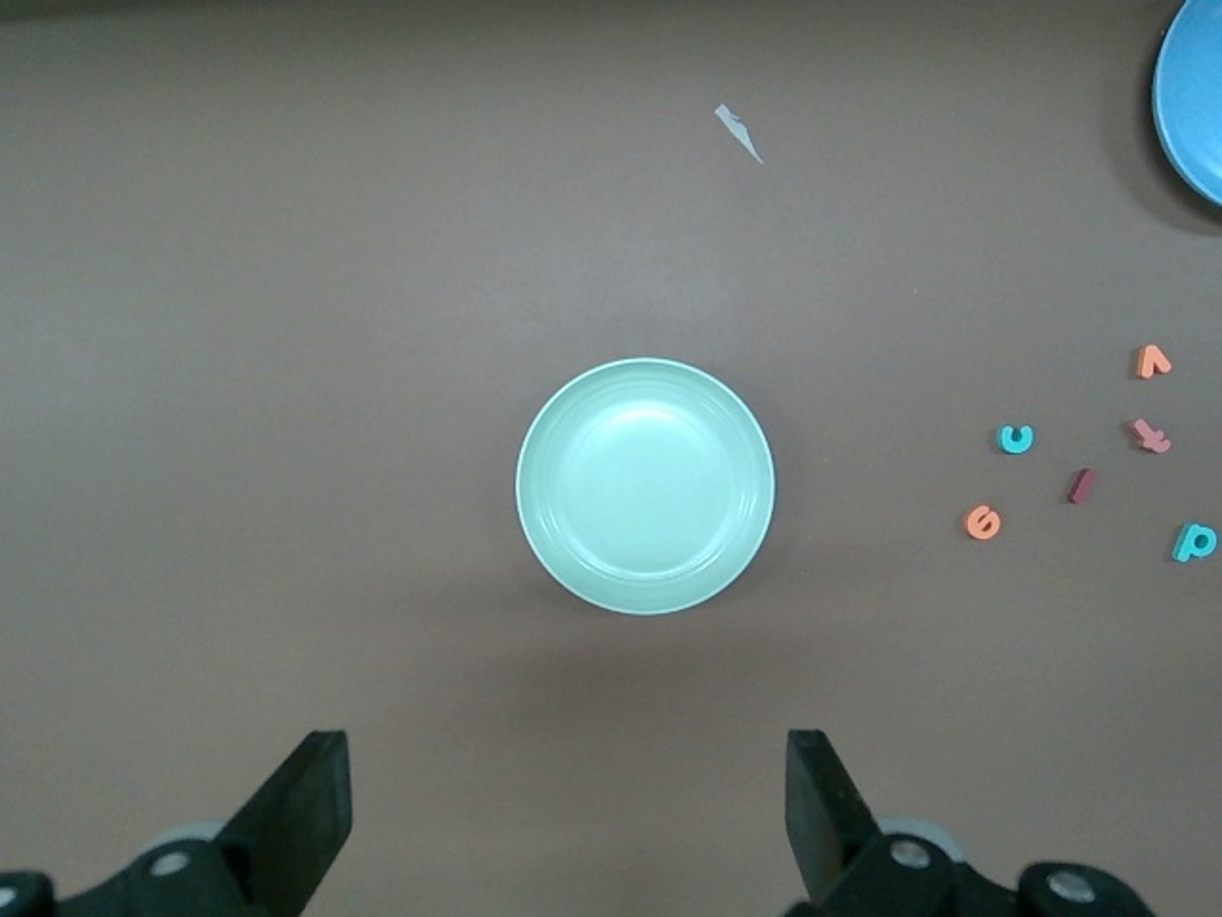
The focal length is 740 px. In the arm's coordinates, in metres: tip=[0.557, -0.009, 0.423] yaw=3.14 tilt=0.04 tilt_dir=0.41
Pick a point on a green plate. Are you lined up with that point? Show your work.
Green plate: at (646, 486)
Going straight down, the gripper lands at: (625, 489)
Offset right in the image ≈ 0.016 m
Offset up in the image ≈ 0.002 m
Image right, in the arm's axes = (cos(yaw), sin(yaw)) = (cos(3.14), sin(3.14)) = (-1.000, 0.002)
Image up, in the arm's axes = (-sin(yaw), cos(yaw)) = (-0.002, -1.000)
Move = offset right * image right + offset up * image up = 0.016 * (-1.000, 0.002) + 0.002 * (-0.002, -1.000) = (-0.016, -0.002) m
Goal = tip + move = (0.557, -0.009) + (-0.016, -0.002) = (0.541, -0.011) m
Length of the move = sqrt((-0.016)^2 + (-0.002)^2) = 0.016 m
Lined up (within 0.02 m)? 0.016 < 0.02, so yes
